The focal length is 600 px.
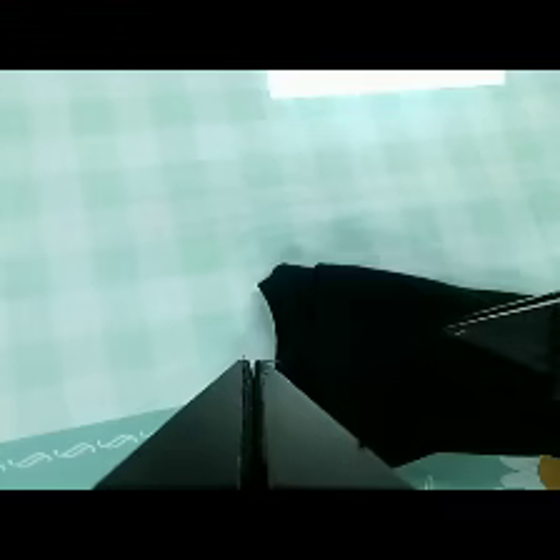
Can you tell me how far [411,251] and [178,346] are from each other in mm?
252

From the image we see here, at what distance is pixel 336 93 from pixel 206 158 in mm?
166

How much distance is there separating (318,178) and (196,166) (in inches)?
4.87

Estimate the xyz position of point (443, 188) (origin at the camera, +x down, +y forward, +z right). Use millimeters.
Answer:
(-107, 634, 193)

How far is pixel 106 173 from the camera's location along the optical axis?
563 mm

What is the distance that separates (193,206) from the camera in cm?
57.1

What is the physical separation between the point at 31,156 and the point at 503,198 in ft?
1.58

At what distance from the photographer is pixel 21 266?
0.52m

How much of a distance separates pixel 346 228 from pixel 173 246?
0.564 ft

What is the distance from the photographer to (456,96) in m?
0.68

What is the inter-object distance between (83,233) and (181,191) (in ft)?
0.33

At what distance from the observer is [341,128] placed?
0.63 m

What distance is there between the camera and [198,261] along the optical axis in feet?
1.83

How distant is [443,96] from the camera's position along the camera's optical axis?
2.203 feet

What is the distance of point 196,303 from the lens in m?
0.55

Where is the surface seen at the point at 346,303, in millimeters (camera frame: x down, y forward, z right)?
(13, 569, 81)

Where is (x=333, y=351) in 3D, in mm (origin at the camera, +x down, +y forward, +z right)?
(57, 555, 67)

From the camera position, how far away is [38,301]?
0.52 metres
